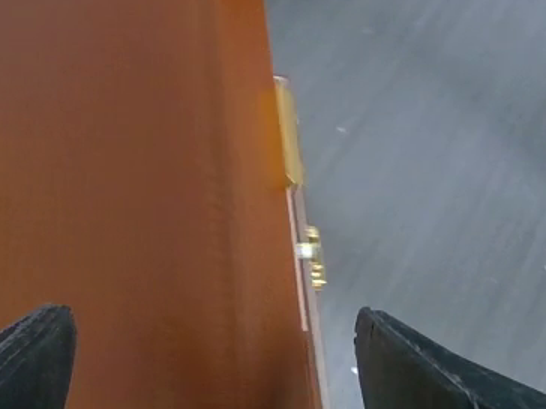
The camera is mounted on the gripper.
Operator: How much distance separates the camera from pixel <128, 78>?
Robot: Its depth is about 20.3 centimeters.
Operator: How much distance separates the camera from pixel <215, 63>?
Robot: Its depth is about 17.8 centimeters.
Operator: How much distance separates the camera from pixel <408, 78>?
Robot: Its depth is about 48.2 centimeters.
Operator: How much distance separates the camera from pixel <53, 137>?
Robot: Its depth is about 22.6 centimeters.
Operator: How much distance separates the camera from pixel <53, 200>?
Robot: Its depth is about 21.8 centimeters.
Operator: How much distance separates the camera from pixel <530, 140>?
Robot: Its depth is about 50.5 centimeters.
